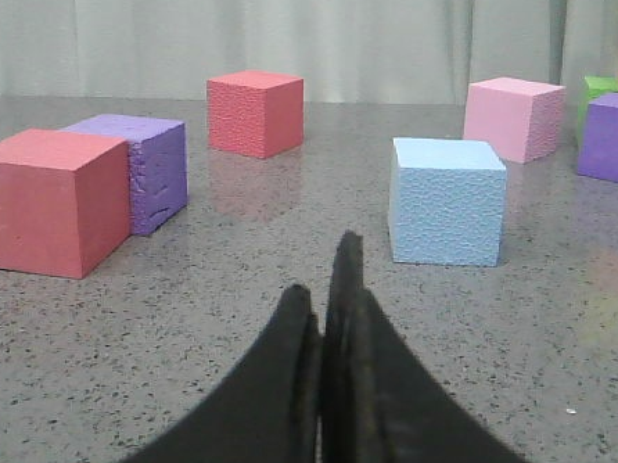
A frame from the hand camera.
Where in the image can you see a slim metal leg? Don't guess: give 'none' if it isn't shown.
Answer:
none
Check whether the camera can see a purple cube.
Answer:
yep
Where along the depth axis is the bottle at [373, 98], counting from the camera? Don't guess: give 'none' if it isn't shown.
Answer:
none
